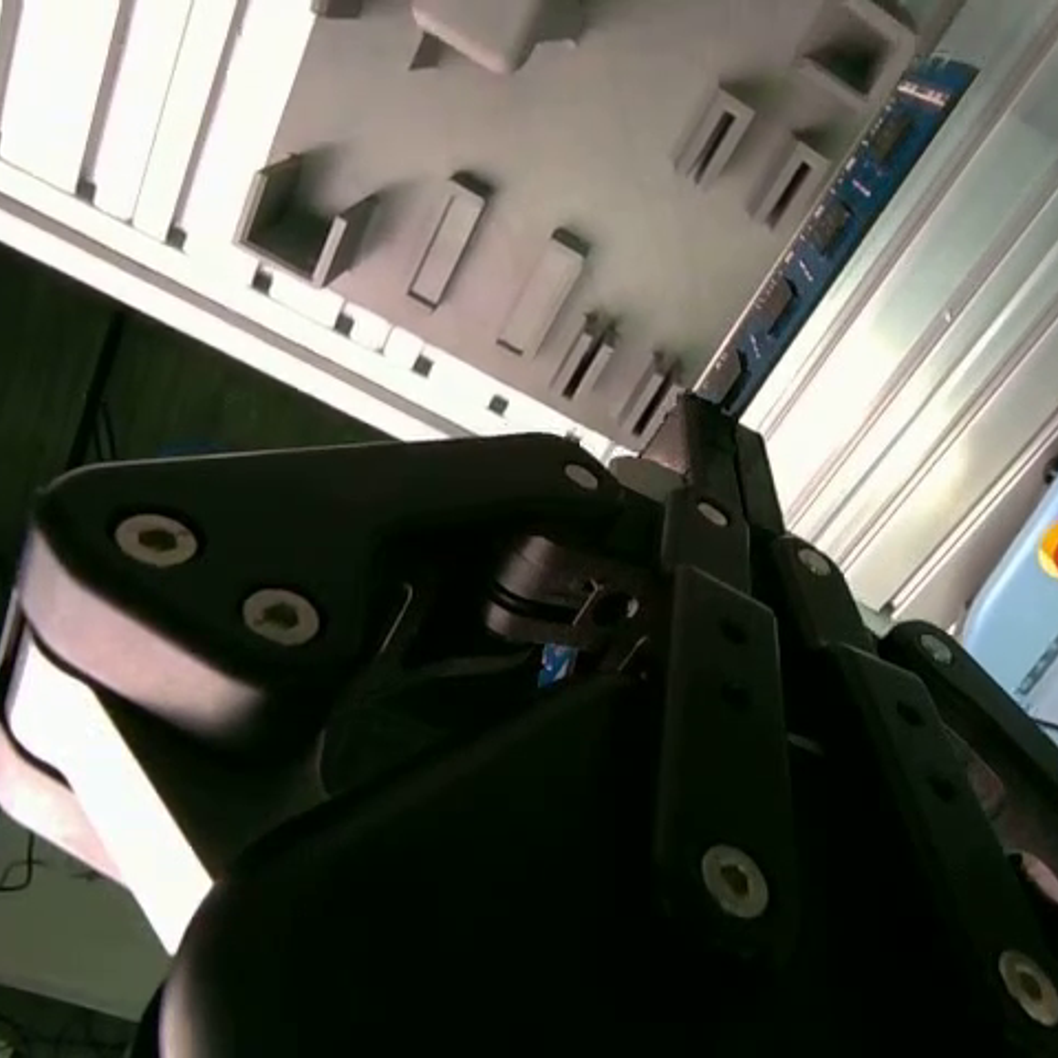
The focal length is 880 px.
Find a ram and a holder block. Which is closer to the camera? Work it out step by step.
Ram: pixel (854, 203), depth: about 16.7 cm
Holder block: pixel (587, 133), depth: about 35.7 cm
Depths: 16.7 < 35.7
Closer: ram
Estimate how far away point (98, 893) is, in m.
1.70
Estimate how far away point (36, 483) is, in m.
1.40
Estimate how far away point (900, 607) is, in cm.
48.1
